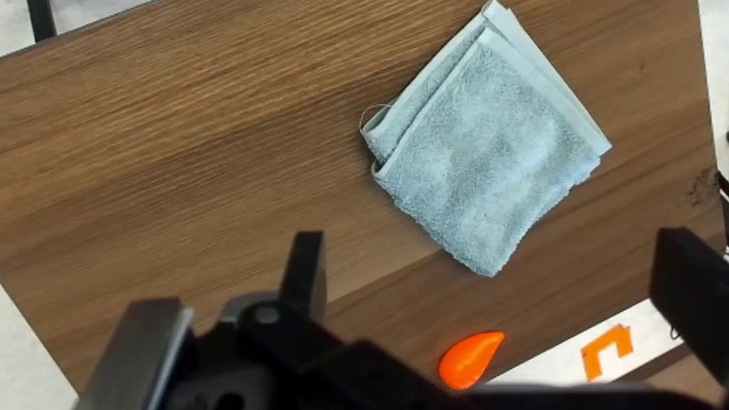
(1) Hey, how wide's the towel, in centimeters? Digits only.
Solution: 17.7
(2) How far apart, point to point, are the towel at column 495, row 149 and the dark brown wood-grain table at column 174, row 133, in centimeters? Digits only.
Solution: 26.5
